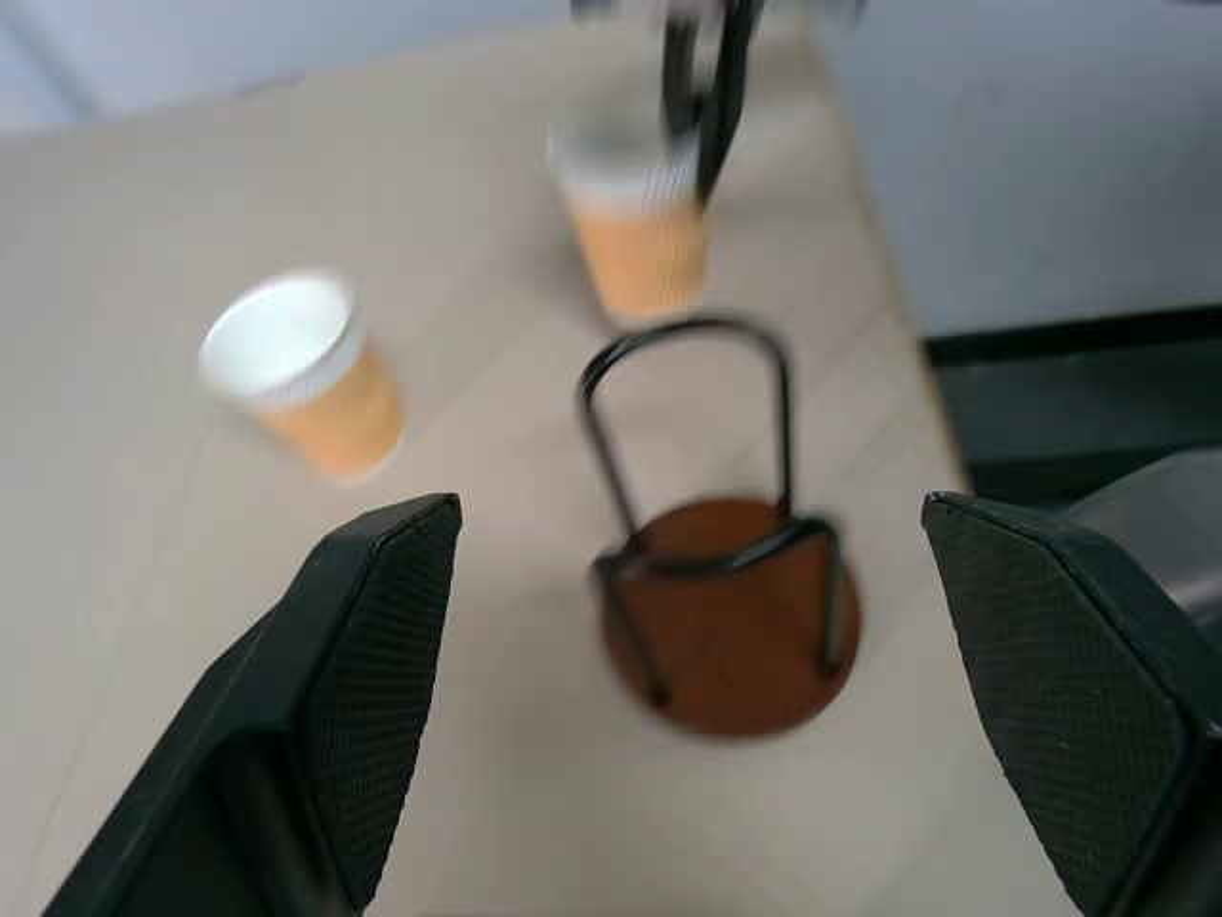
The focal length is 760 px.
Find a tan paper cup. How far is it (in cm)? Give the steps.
Location: (302, 390)
Edges: (236, 302), (403, 432)
Size in pixels = √((403 − 236)² + (432 − 302)²) = 212 px
Physical size ≈ 10.1 cm
Depth = focal length × physical size ÷ size in pixels = 760 × 10.1 ÷ 212 = 36.2 cm
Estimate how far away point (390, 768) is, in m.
0.076
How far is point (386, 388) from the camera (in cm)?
37.6
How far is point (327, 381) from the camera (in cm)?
33.6
